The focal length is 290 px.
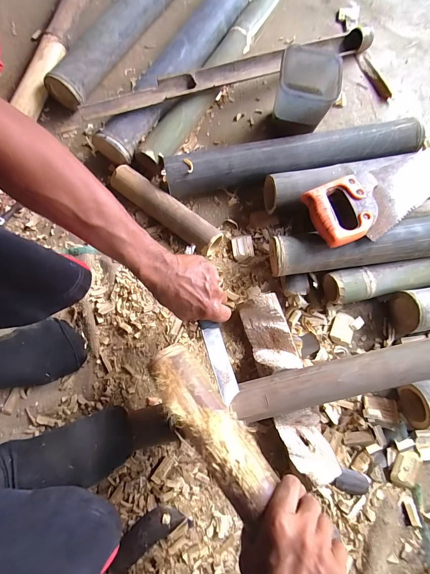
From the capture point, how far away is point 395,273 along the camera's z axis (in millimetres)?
501

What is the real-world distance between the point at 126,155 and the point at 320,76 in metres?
0.399

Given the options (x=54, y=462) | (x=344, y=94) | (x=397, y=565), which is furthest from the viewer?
(x=344, y=94)

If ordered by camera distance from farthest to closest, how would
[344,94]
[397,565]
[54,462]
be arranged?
[344,94], [397,565], [54,462]

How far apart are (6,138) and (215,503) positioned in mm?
562

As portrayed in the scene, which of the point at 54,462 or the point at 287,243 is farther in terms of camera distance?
the point at 287,243

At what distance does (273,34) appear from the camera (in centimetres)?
62.6

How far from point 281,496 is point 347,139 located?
0.576 meters

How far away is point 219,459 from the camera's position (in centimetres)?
33.7

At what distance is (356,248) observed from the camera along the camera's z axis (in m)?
0.481

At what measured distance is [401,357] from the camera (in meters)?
0.409

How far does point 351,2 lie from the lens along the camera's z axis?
0.659m

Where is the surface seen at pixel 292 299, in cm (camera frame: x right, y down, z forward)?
(14.5, 2.3, 53.4)

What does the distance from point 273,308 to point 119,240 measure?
0.891 feet

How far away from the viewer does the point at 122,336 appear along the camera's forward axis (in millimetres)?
517

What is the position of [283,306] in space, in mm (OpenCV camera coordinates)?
(128, 37, 541)

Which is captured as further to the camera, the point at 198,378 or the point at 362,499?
the point at 362,499

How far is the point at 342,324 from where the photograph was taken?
1.733 ft

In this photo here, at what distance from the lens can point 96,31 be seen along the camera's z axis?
589 millimetres

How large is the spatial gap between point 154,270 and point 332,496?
0.463 metres

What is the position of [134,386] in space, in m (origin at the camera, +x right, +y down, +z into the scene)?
(-0.139, 0.171, 0.495)

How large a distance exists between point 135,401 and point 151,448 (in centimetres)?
7.9

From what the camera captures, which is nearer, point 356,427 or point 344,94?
point 356,427
